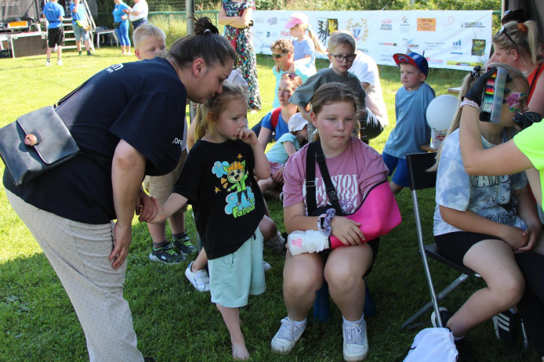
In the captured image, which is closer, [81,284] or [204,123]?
[81,284]

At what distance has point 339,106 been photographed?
8.92 ft

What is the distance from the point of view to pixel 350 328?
2.73 meters

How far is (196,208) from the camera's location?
2834mm

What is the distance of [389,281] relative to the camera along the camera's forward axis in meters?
3.51

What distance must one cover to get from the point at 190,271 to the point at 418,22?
9.58m

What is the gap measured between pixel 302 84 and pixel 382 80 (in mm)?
6784

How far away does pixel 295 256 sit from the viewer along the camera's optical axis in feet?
9.04

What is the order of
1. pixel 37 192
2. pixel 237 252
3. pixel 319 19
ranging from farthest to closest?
pixel 319 19
pixel 237 252
pixel 37 192

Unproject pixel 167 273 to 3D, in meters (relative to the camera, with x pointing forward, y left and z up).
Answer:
(3.78, 0.73, -0.64)

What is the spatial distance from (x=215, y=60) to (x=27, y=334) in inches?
79.9

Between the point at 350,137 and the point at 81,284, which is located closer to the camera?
the point at 81,284

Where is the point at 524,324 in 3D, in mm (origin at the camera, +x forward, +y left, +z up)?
(2569, -1227, -700)

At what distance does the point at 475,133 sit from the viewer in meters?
2.29

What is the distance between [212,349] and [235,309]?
0.27m

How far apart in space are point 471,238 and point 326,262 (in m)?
0.71

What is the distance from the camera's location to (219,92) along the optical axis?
2.28 metres

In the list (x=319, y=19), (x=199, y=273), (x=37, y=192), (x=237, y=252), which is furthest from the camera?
(x=319, y=19)

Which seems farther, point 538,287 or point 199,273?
point 199,273

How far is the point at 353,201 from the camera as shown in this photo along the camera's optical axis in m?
2.80

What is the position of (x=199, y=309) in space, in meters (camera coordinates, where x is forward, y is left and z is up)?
(3.29, 0.44, -0.78)

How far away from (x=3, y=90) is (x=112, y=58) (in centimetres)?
564

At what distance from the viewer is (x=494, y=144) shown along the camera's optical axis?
2.57 meters
